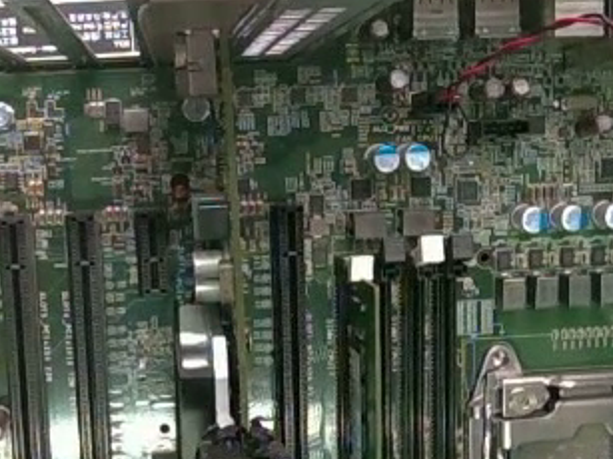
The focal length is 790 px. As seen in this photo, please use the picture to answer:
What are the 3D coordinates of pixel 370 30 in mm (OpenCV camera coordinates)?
(19, -59, 238)

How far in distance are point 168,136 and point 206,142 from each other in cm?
1.2

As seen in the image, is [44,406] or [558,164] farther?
[558,164]

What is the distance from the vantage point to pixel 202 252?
0.182 m

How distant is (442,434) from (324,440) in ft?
0.123

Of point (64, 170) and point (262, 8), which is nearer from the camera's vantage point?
point (262, 8)

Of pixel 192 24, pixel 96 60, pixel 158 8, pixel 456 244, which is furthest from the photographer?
pixel 456 244

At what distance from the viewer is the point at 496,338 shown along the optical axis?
0.258m

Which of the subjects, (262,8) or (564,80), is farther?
(564,80)

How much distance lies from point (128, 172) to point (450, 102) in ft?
0.325

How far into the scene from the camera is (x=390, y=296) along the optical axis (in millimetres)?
247

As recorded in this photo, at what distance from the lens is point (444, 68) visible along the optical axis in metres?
0.243

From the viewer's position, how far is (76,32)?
17.0cm

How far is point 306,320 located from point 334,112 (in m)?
0.064

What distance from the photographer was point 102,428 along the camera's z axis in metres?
0.239

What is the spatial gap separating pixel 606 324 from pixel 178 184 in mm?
143

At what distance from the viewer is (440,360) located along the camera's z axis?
254mm

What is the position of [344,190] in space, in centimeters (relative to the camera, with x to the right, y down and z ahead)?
(1.1, -1.2, 24.5)

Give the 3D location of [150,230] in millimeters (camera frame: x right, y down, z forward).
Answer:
(-47, 0, 234)

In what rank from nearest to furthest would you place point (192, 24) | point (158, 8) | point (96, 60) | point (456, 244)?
point (158, 8) < point (192, 24) < point (96, 60) < point (456, 244)

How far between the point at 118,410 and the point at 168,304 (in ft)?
0.121

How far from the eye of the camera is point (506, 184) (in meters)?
0.254

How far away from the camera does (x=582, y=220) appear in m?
0.258
